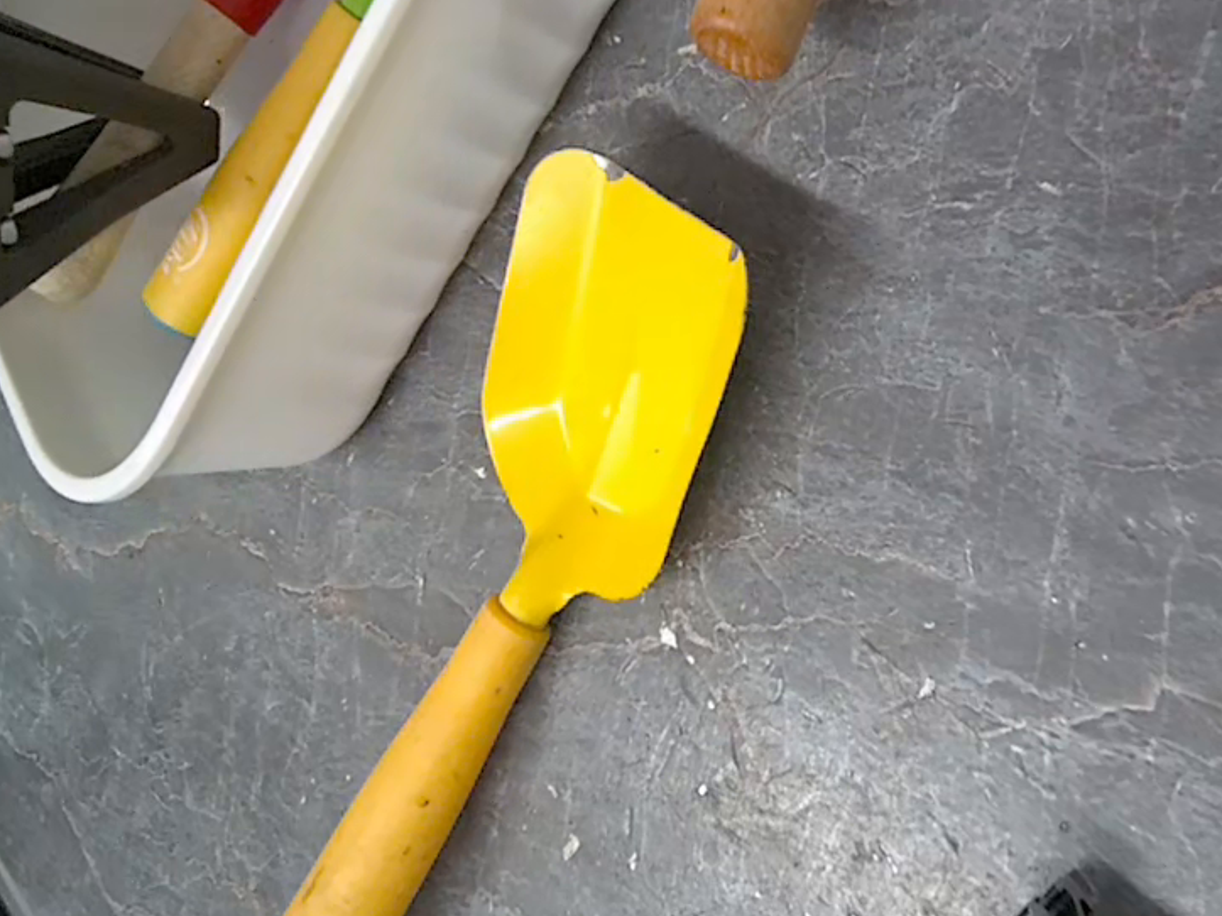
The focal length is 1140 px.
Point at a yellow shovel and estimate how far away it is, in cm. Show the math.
Pixel: (624, 272)
Opposite edges: (415, 893), (657, 195)
Span in pixels = sqrt((657 - 415)^2 + (893 - 195)^2) = 739 px
Physical span ≈ 16.8 cm
Depth = focal length * physical span / span in pixels = 1140 * 16.8 / 739 = 25.9 cm
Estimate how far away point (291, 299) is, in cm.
25.7
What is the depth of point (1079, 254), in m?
0.213
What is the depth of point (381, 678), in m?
0.312
